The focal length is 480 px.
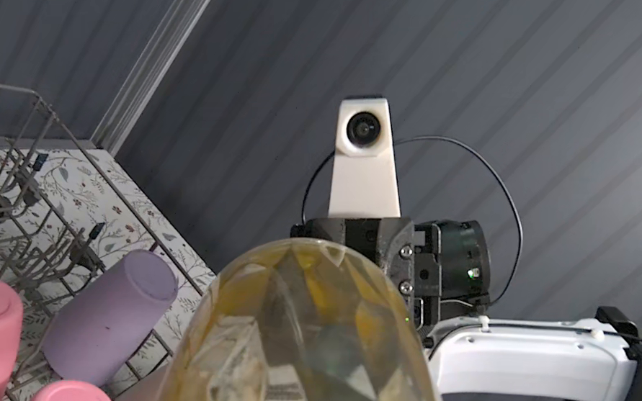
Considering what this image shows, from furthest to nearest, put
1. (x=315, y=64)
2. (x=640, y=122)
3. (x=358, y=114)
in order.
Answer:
1. (x=315, y=64)
2. (x=640, y=122)
3. (x=358, y=114)

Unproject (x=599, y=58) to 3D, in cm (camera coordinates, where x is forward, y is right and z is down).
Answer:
(71.7, 37.9, -17.6)

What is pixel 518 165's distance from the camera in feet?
2.481

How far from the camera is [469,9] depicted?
0.758m

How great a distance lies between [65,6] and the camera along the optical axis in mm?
692

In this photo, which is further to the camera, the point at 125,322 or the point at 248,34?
the point at 248,34

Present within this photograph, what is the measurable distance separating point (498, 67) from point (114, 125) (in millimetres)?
684

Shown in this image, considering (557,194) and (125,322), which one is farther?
(557,194)

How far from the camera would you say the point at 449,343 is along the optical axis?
403 mm

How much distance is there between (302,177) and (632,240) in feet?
1.658

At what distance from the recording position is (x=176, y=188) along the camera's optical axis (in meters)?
0.930

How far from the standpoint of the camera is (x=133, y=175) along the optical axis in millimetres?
958

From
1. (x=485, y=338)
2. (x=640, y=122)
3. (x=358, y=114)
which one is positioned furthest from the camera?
(x=640, y=122)

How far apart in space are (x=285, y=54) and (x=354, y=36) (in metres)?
0.119

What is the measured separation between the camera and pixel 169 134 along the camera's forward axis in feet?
3.028

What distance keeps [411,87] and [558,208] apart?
27.9cm

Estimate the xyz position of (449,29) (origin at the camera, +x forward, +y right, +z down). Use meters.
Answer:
(0.768, 0.189, -0.231)

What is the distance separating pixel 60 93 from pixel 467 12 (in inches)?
25.42

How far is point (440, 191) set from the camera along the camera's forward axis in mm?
790

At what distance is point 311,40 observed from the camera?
0.829 m

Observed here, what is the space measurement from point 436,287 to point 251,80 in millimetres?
623

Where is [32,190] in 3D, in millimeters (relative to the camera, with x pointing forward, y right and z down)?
(555, -340, -9)

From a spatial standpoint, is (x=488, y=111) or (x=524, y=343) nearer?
(x=524, y=343)
